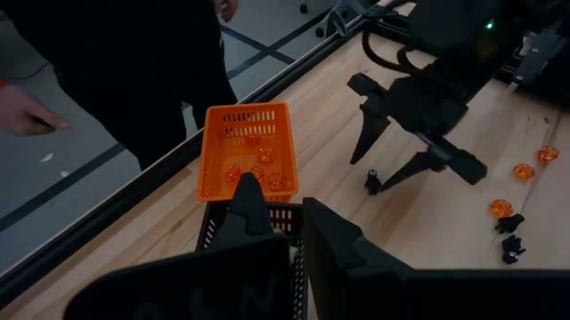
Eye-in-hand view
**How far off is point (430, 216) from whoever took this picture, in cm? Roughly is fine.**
37 cm

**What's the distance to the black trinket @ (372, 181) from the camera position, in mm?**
385 mm

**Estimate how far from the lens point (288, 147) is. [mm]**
373 mm

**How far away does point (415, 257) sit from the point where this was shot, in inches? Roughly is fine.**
13 in

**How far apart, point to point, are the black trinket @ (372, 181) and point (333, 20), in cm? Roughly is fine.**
40 cm

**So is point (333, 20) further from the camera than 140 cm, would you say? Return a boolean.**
false

